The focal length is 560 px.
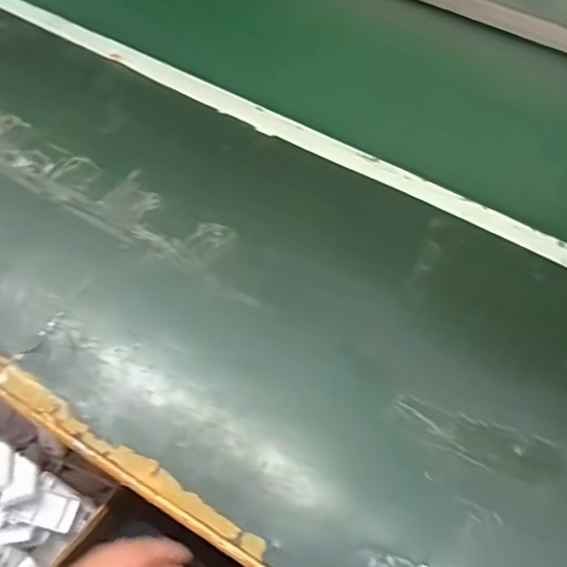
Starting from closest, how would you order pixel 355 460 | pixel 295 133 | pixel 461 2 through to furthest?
pixel 355 460 → pixel 295 133 → pixel 461 2

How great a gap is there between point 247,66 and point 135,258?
2.145 ft

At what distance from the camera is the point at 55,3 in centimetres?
106.2

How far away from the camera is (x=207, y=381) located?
563mm

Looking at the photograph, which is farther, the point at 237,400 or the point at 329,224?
the point at 329,224

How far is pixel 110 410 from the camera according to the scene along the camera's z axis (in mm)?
558

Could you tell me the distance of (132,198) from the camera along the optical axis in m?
0.669

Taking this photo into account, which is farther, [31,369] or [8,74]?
[8,74]

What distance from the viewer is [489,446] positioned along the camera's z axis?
51.5cm

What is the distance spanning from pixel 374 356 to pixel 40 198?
42.5cm

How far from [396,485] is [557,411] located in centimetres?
17.5

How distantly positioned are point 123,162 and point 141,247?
123 mm

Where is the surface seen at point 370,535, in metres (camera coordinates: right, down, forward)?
(0.076, 0.213, 0.494)

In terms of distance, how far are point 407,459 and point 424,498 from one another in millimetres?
35

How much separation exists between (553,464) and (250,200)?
1.355 feet

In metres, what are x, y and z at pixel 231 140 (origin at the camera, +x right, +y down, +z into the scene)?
(-0.062, -0.179, 0.699)

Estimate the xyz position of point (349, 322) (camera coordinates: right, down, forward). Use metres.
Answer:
(0.075, 0.041, 0.617)

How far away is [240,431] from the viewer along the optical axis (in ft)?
1.770

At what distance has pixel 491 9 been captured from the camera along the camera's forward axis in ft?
2.702

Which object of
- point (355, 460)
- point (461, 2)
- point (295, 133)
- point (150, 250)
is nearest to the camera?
point (355, 460)

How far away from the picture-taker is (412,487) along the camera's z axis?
1.655 feet

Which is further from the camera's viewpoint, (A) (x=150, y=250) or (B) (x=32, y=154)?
(B) (x=32, y=154)

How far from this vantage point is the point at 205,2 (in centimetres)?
106.4
